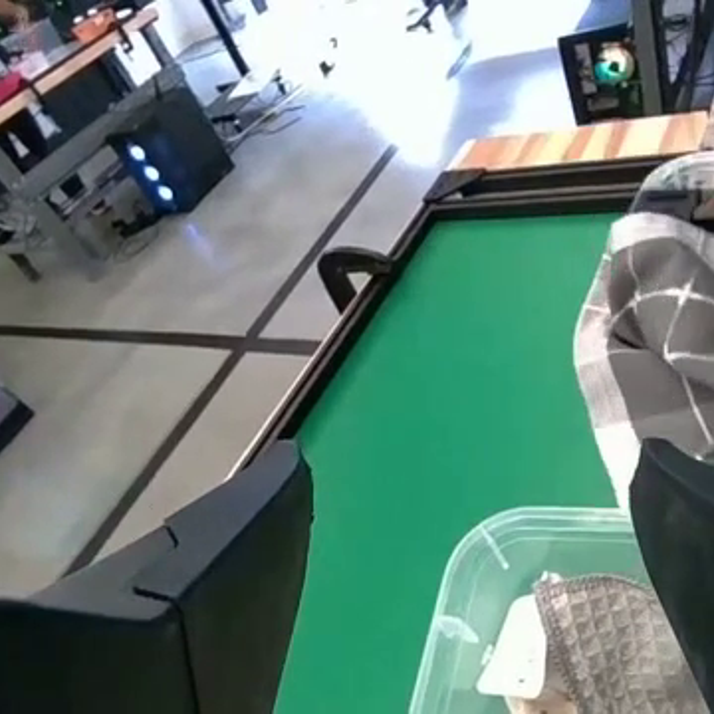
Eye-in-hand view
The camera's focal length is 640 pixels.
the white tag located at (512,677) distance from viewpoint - 24 centimetres
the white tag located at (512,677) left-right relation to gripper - Right
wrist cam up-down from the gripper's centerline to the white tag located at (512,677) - 14 centimetres down
